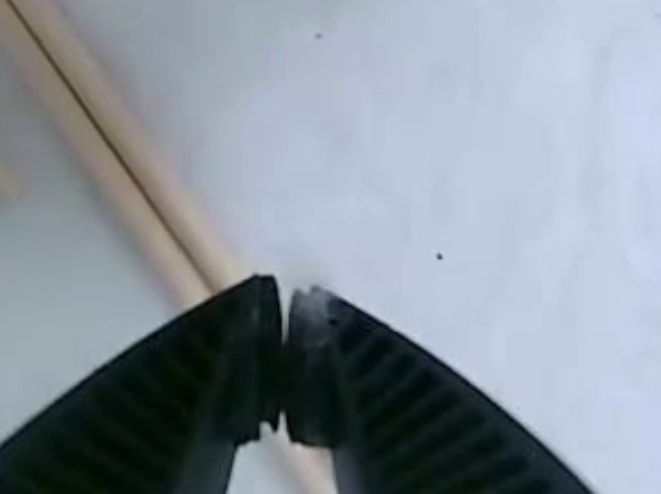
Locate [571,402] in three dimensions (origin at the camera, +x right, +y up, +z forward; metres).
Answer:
(0.042, -0.027, 0.181)

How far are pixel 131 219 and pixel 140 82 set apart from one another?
2.4cm

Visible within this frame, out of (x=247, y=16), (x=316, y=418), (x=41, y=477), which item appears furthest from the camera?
(x=247, y=16)

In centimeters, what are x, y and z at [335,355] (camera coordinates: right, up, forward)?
(0.1, -1.3, 12.4)

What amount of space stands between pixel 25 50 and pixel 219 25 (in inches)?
1.35

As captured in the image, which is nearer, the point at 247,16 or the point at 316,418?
the point at 316,418

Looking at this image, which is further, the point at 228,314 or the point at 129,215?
the point at 129,215

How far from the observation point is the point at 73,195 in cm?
17.9

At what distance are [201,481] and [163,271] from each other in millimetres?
76

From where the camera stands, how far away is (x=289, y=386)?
0.426 ft

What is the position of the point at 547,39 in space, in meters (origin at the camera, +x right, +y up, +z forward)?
(0.038, 0.036, 0.177)

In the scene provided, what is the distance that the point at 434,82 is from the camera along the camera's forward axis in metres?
0.18

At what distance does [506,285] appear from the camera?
18.0 centimetres

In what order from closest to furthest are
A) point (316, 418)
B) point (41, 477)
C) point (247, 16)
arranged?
point (41, 477) → point (316, 418) → point (247, 16)

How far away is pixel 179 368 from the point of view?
4.70 inches

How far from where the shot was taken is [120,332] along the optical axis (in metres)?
0.18

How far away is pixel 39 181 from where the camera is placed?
0.586 feet

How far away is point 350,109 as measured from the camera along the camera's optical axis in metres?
0.18

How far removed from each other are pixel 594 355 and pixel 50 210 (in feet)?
0.32

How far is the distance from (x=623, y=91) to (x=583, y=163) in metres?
0.01

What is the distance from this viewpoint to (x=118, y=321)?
180 millimetres

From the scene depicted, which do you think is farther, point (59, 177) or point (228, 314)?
point (59, 177)

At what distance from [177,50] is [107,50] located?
12 millimetres
